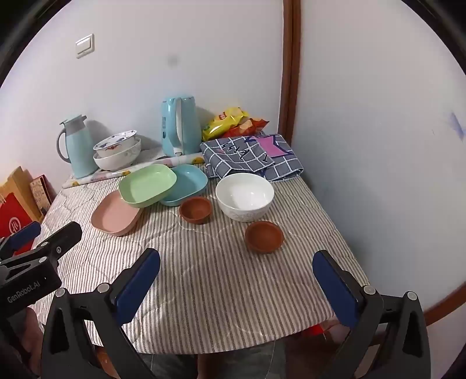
Is the white bowl at x=245, y=196 too wide to fit in a gripper that opens to 2 in? (yes/no)
Answer: Yes.
in this photo, which way does the small brown bowl at x=262, y=236 have to slide to end up at the light blue kettle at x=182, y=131: right or left?
Answer: left
When the light blue kettle is moved to the small brown bowl at x=262, y=236, is the motion up or down in the image?
Answer: down
How do I get the white bowl at x=245, y=196 to the location of the small brown bowl at x=262, y=236? Answer in camera directions: left/right, up/down, forward/back. Answer in inches. Use signs: + is left and down and forward.
Answer: -1.2, 3.0, -2.9
